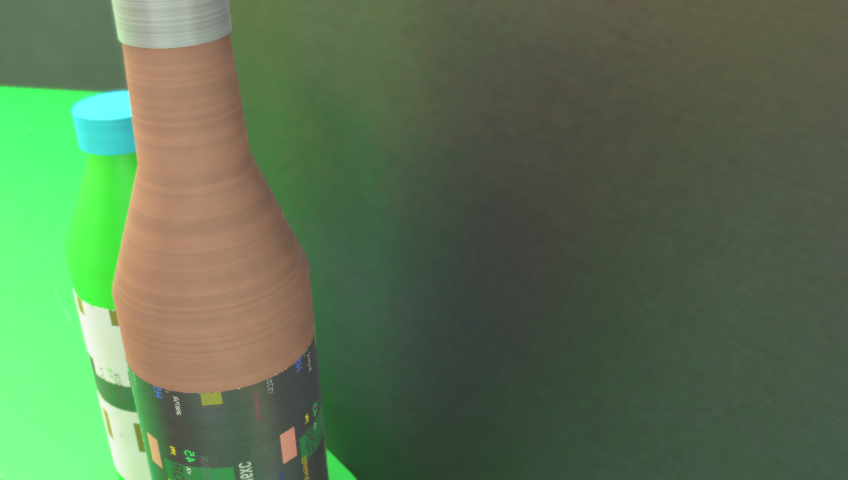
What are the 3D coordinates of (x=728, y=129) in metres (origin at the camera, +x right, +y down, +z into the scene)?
(0.062, -0.022, 0.184)

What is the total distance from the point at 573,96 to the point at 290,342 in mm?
116

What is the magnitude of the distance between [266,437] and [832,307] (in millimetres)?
172

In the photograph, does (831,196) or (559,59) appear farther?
(559,59)

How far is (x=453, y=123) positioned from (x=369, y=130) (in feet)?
0.155

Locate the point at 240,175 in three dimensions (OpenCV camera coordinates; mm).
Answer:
(-52, -18, 257)

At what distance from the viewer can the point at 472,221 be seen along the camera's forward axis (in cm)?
26.6

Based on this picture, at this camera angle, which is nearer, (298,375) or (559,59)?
(559,59)

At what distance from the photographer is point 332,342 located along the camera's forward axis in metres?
0.373

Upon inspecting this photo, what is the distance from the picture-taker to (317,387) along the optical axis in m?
0.300

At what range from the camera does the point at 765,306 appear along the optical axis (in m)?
0.190

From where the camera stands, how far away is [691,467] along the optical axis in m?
0.222

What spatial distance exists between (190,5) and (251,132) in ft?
0.481

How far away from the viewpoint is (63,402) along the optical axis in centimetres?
44.9

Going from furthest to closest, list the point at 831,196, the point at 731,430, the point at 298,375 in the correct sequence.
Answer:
1. the point at 298,375
2. the point at 731,430
3. the point at 831,196

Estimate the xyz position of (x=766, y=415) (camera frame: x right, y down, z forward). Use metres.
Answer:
(0.075, 0.038, 0.198)

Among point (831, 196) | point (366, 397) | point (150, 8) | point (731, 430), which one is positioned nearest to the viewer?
point (831, 196)

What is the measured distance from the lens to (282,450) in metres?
0.287

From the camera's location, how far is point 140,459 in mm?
367

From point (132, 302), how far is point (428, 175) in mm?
95

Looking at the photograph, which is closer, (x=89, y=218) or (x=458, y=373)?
(x=458, y=373)

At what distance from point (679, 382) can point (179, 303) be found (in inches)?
5.37

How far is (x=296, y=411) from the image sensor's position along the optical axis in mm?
287
